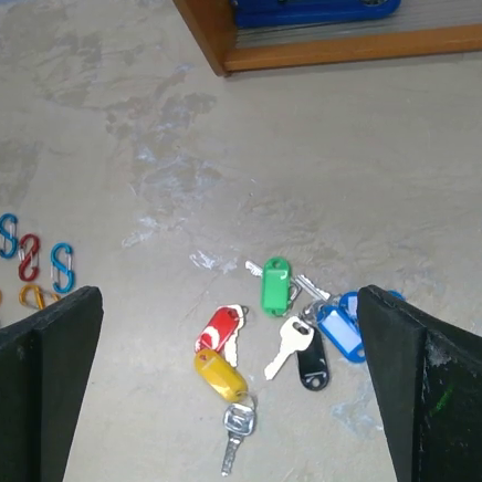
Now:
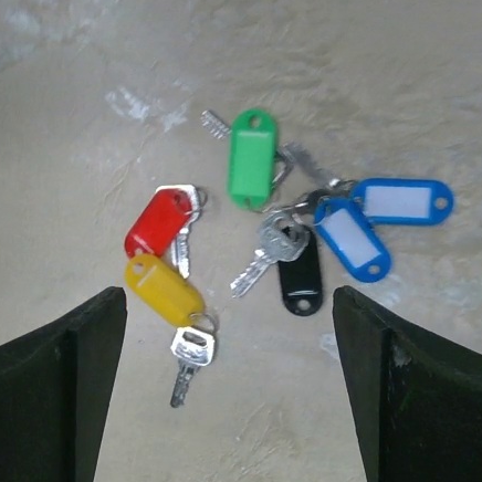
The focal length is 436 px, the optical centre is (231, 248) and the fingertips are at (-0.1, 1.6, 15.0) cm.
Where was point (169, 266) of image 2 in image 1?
[223, 358]
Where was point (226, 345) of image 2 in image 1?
[262, 418]
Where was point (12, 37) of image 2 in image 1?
[141, 229]
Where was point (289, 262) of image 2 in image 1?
[303, 351]
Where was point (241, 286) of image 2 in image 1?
[271, 371]
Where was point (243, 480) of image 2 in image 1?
out of view
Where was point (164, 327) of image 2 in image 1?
[218, 406]
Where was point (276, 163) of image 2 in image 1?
[291, 287]
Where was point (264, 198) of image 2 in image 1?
[284, 309]
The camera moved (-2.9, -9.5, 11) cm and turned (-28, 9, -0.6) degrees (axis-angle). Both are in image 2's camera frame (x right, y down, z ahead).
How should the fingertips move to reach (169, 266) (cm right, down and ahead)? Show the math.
In image 1: (223, 358)
Lens distortion: small
Corrected for the turn = (223, 358) rotated by (28, -9, 0.6) degrees = (152, 140)
Parallax in y = 140 - 266 = -126 px
Pixels from centre = 140 - 248 = -108 px
Depth = (focal length · move down - pixels from centre · move ahead) / parallax = (436 · (-9.5) - (-108) · 11) / (-126) = (-4142 - (-1188)) / (-126) = -2954 / (-126) = 23.4 cm
Right of the camera = (x - centre x) · depth / focal length = (169 - 231) · 23.4 / 436 = -3.3 cm
Down from the camera = (y - centre y) · depth / focal length = (266 - 248) · 23.4 / 436 = 1.0 cm
From the fingertips = (right, down, depth) - fingertips = (-3.3, 1.0, 23.4) - (-0.1, 1.6, 15.0) = (-3.2, -0.6, 8.4) cm
Would the fingertips close on that exact spot? no
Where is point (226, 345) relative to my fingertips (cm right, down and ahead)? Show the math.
In image 1: (262, 418)
Lens distortion: small
Corrected for the turn = (262, 418) rotated by (28, -9, 0.6) degrees = (192, 196)
Parallax in y = 196 - 345 = -149 px
Pixels from centre = 196 - 248 = -52 px
Depth = (focal length · move down - pixels from centre · move ahead) / parallax = (436 · (-9.5) - (-52) · 11) / (-149) = (-4142 - (-572)) / (-149) = -3570 / (-149) = 24.0 cm
Right of the camera = (x - centre x) · depth / focal length = (226 - 231) · 24.0 / 436 = -0.3 cm
Down from the camera = (y - centre y) · depth / focal length = (345 - 248) · 24.0 / 436 = 5.3 cm
From the fingertips = (right, down, depth) - fingertips = (-0.3, 5.3, 24.0) - (-0.1, 1.6, 15.0) = (-0.2, 3.7, 9.0) cm
Would the fingertips close on that exact spot? no
